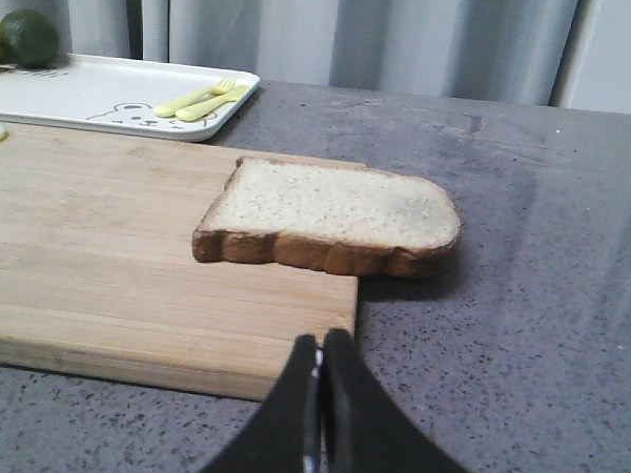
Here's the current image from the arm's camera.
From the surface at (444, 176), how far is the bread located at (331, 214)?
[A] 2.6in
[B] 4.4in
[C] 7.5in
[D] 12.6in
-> C
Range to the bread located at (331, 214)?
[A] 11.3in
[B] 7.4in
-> A
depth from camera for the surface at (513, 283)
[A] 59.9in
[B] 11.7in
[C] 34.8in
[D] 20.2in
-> B
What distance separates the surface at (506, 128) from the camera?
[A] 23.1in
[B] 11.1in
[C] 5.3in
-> A
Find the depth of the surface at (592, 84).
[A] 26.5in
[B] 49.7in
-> A
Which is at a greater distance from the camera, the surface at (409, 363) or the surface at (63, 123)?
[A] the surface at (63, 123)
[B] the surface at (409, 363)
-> A
